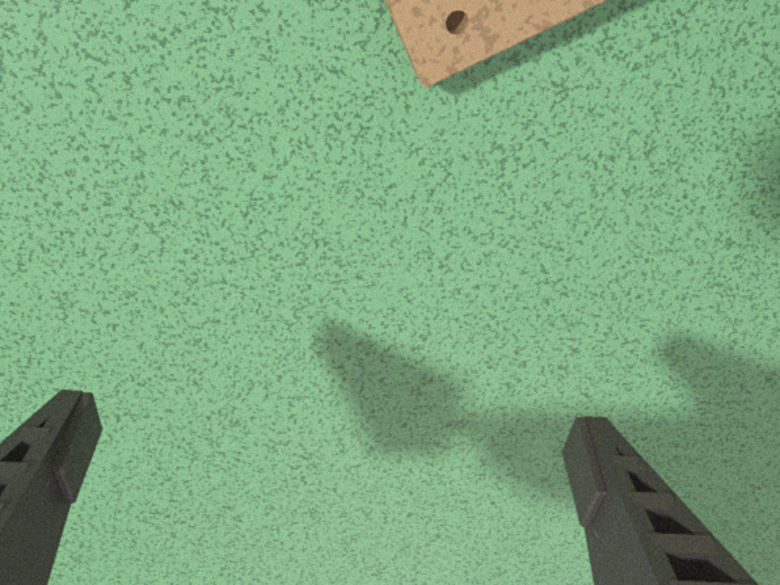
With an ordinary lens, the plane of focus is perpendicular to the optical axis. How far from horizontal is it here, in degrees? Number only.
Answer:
35
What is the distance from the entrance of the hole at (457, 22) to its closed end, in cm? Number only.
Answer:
0.6
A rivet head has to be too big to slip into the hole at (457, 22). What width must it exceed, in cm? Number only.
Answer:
0.5
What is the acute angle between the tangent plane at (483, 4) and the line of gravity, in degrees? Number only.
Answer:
90
